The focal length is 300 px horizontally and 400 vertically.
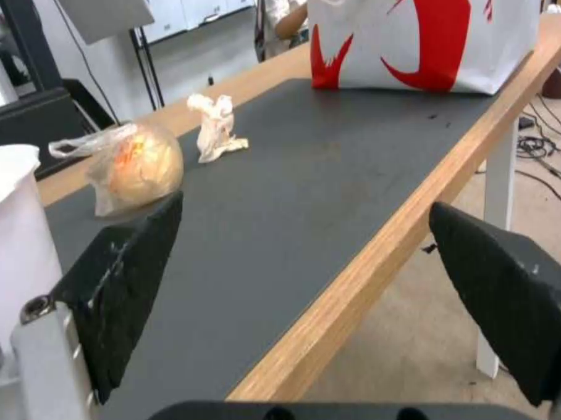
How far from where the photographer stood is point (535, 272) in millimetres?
76

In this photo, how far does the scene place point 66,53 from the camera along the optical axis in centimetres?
229.2

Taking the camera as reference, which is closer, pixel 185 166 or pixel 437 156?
pixel 437 156

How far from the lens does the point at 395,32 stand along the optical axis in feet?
1.242

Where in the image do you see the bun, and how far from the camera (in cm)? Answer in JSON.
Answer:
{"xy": [137, 163], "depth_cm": 32.0}

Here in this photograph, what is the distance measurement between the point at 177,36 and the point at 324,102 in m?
2.865

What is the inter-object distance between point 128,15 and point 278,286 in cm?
176.5

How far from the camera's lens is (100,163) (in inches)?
12.87

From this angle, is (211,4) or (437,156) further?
(211,4)

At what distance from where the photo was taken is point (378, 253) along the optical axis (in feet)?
0.697

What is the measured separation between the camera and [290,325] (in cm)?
18.5

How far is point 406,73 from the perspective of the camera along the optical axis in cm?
40.0

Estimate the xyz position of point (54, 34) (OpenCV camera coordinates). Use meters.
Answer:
(-1.690, -0.986, 2.215)

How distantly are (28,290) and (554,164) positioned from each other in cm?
212.5

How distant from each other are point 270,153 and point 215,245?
0.143 m

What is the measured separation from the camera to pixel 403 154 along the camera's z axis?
0.990ft

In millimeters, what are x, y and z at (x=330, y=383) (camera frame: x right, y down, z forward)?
(161, 421, 967)

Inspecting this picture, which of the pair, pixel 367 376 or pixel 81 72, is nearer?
pixel 367 376
